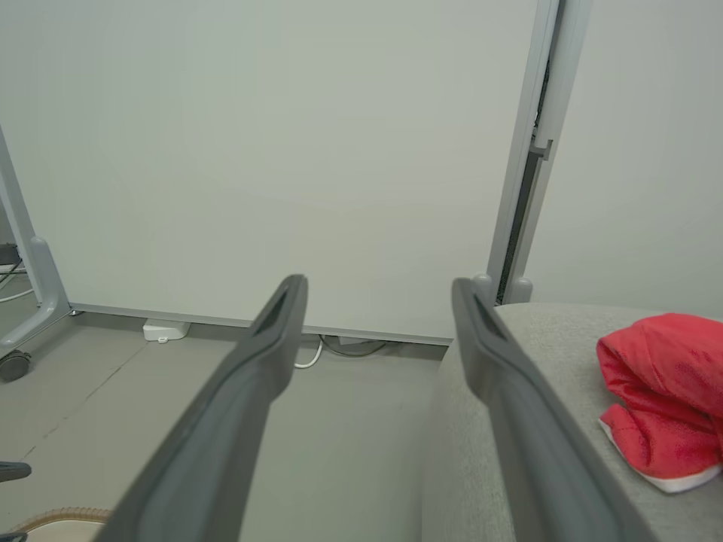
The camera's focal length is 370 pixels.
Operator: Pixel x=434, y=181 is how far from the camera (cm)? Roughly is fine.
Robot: The depth is 64 cm.
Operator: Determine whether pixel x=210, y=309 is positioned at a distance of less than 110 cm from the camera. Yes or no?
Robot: yes
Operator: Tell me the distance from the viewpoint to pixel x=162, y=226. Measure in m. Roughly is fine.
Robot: Maybe 0.76 m.
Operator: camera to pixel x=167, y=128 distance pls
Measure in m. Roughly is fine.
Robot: It's 0.66 m away.
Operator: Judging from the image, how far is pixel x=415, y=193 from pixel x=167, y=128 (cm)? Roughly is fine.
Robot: I'd say 46 cm.
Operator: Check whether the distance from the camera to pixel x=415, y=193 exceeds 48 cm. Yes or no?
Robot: yes
